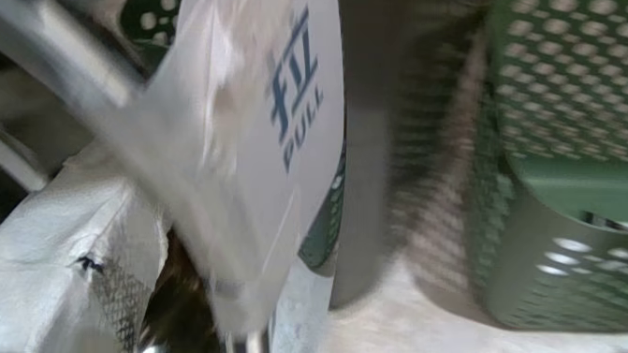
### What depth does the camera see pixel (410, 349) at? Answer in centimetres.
Approx. 67.2 cm

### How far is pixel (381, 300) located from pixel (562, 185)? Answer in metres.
Approx. 0.271 m

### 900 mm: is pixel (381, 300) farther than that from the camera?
No

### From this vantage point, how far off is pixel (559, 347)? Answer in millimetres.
Approx. 654 mm

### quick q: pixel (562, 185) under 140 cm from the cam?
Yes

